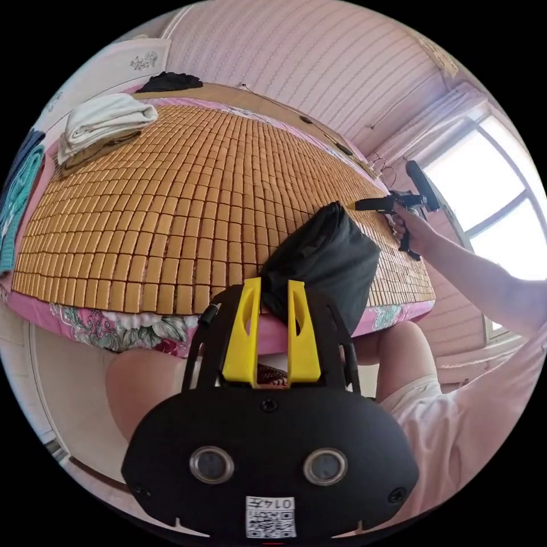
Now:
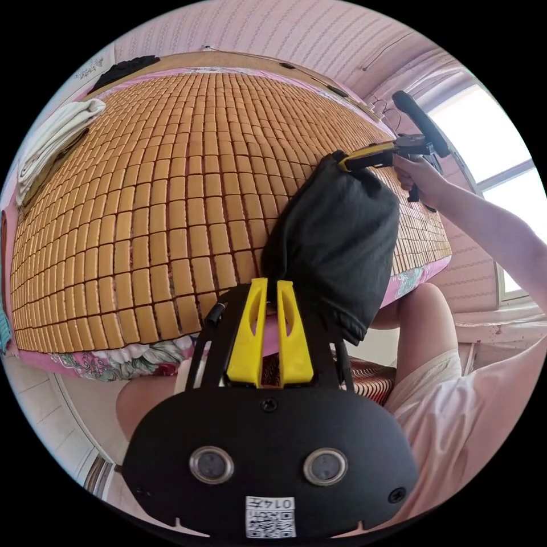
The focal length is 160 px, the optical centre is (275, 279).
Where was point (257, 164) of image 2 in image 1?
[269, 207]
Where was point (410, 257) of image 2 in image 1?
[388, 295]
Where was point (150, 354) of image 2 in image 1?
[159, 326]
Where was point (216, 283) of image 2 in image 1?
[227, 282]
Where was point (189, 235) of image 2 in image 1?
[214, 244]
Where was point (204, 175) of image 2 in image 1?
[231, 206]
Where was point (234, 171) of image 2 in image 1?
[252, 208]
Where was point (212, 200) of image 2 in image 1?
[234, 225]
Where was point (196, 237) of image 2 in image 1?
[218, 247]
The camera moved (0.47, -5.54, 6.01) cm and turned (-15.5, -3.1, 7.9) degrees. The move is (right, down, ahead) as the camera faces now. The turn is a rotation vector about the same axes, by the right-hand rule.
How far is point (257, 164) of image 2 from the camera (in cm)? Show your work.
Match in image 1: (269, 207)
Lens distortion: too large to triangulate
Estimated depth ≈ 22.1 cm
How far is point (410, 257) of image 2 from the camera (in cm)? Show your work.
Match in image 1: (388, 295)
Lens distortion: too large to triangulate
Estimated depth ≈ 34.6 cm
